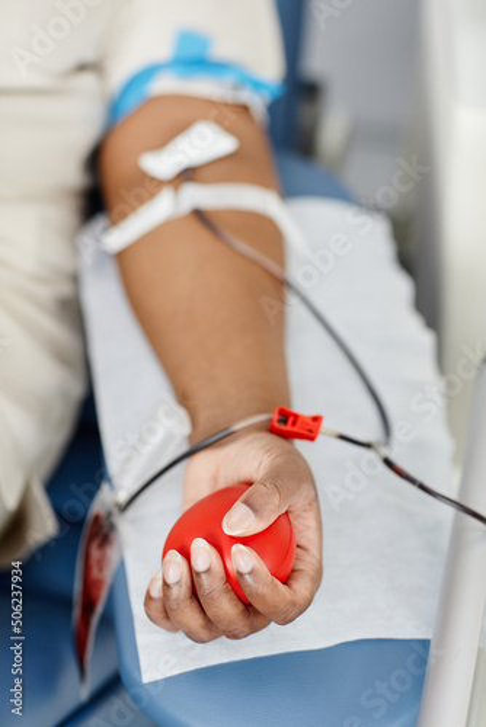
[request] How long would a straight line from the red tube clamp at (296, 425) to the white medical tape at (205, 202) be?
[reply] Approx. 8.8 inches.
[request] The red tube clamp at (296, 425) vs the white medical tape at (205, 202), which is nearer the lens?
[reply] The red tube clamp.
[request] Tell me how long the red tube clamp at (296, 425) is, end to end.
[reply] Approx. 1.0 inches.
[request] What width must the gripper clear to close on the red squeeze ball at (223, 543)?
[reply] Approx. 2.4 inches.
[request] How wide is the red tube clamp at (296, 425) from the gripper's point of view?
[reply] Approx. 0.5 inches.
